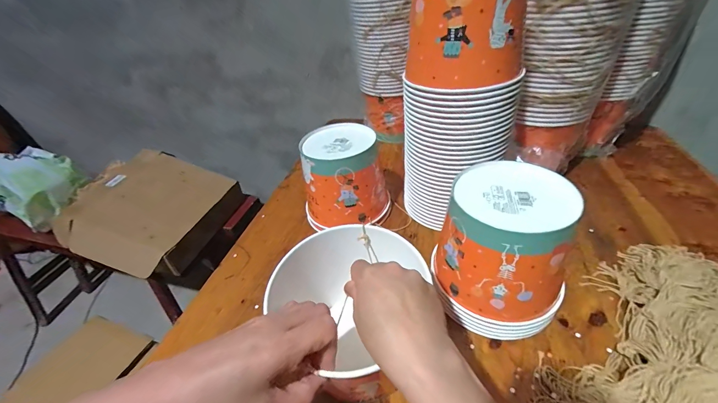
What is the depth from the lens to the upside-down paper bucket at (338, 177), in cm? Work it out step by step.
Edges: (338, 122), (352, 224)
Real span parallel to the image plane: about 18.4 cm
Span in pixels = sqrt((352 - 338)^2 + (224 - 122)^2) = 103 px
Focal length: about 310 px
Depth = focal length * real span / span in pixels = 310 * 18.4 / 103 = 55.4 cm
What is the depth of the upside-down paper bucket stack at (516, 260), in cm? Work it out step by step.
Edges: (531, 163), (481, 335)
Real span parallel to the image plane: about 22.4 cm
Span in pixels = sqrt((531 - 481)^2 + (335 - 163)^2) = 179 px
Depth = focal length * real span / span in pixels = 310 * 22.4 / 179 = 38.8 cm
